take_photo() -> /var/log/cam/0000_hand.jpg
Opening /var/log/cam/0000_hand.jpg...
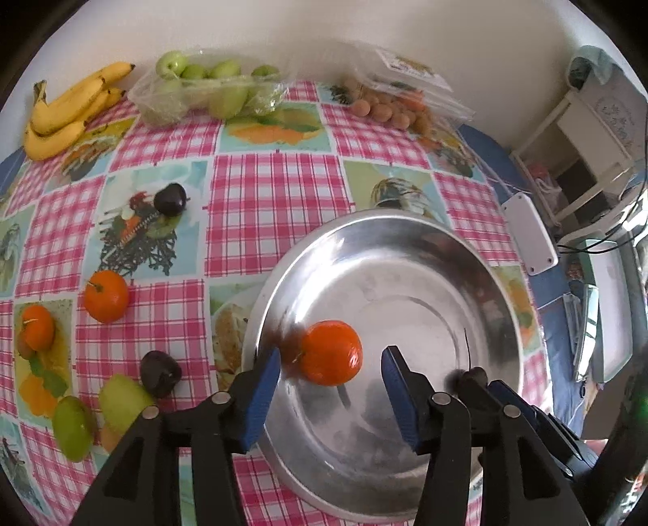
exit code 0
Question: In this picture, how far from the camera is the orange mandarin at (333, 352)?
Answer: 0.138 m.

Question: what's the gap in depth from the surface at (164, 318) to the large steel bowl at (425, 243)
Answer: 0.056 m.

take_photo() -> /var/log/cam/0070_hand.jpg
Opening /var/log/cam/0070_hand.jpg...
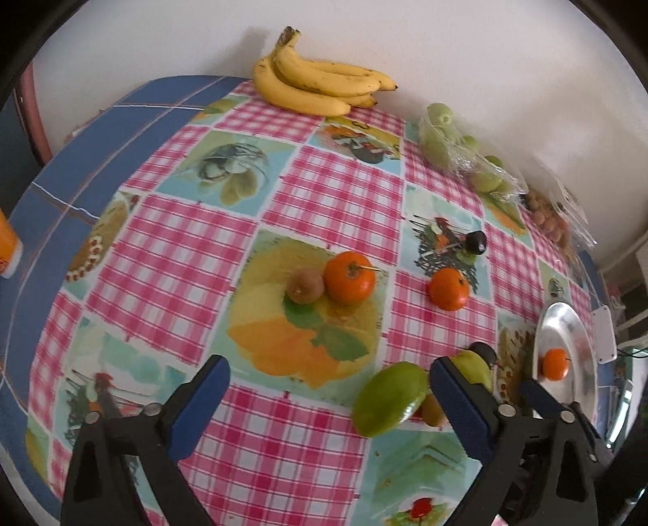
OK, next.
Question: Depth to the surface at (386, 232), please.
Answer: 0.228 m.

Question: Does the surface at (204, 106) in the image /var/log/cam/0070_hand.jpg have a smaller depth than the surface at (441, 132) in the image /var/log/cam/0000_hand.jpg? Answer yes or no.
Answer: Yes.

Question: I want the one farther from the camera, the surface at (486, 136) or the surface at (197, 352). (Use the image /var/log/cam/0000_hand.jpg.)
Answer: The surface at (486, 136).

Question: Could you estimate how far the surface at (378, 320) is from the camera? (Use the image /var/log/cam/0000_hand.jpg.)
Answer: 0.188 m.

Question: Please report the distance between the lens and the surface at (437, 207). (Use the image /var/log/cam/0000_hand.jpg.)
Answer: 0.250 m.

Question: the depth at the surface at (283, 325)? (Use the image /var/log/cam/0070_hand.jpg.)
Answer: 0.171 m.

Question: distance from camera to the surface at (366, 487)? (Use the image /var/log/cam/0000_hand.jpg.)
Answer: 0.133 m.

